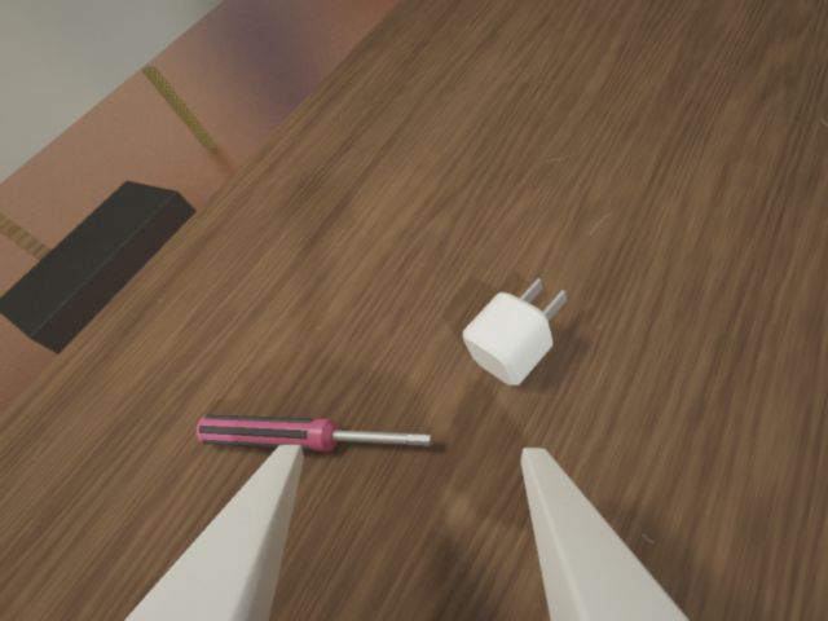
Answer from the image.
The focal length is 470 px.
gripper to the screwdriver at <291, 432>: go left or go right? Format: JSON -> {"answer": "left"}
Along the approach vector, what's the offset from the TCP to the plug at <511, 334>? (Unit: centimeters) Format: JSON -> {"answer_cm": 5.0}
What's the planar correction from the current tool axis to the plug at <511, 334>? (Unit: centimeters) Format: JSON Count right and down as positive. -> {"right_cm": 3.8, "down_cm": -1.0}
how far do the fingers have to go forward to get to the screwdriver at <291, 432>
(Unit: centimeters) Format: JSON -> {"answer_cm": 4.9}
The spot at <703, 23> right of the gripper? Format: JSON -> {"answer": true}
